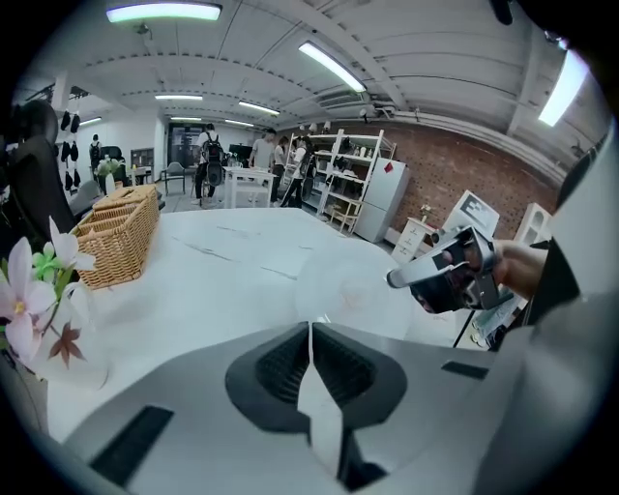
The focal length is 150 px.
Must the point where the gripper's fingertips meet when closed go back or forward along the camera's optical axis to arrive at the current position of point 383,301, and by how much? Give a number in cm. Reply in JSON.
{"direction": "forward", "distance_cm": 6.3}

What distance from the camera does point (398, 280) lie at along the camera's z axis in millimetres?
162

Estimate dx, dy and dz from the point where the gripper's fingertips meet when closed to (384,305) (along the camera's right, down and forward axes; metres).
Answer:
(0.092, 0.020, 0.062)

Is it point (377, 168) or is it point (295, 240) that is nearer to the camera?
point (295, 240)

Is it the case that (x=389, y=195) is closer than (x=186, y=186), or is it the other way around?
(x=389, y=195)

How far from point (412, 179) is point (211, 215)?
3191 millimetres

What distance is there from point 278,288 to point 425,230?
2.48 meters

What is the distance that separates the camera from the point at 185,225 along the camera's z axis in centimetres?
32.5

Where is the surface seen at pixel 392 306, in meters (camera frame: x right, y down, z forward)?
(0.111, 0.077, 0.170)

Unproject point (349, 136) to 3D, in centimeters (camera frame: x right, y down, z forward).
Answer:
(83.1, -225.4, 242.9)

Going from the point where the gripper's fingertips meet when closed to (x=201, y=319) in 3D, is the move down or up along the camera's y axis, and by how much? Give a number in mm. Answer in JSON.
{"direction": "down", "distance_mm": 37}

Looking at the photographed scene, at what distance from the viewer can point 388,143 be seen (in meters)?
2.20

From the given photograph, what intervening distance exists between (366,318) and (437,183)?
310.2 centimetres

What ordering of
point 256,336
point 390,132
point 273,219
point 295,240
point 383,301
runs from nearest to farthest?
1. point 256,336
2. point 383,301
3. point 295,240
4. point 273,219
5. point 390,132

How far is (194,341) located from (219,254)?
0.585 feet

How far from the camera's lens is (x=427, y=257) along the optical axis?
0.472 ft

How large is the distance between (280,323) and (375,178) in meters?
2.80

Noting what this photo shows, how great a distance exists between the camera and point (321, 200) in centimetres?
331.2

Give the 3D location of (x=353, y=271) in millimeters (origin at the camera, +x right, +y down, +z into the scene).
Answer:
(60, 29, 187)

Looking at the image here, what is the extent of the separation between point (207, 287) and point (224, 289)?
1.12 inches

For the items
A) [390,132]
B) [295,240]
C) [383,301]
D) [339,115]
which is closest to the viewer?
[383,301]

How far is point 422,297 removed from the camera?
176 millimetres

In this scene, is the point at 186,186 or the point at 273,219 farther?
the point at 186,186

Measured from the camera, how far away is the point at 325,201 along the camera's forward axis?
3279 mm

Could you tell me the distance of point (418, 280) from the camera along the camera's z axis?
0.15 m

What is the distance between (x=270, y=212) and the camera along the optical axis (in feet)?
1.80

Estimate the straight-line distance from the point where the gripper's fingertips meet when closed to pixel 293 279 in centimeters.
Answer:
15.4
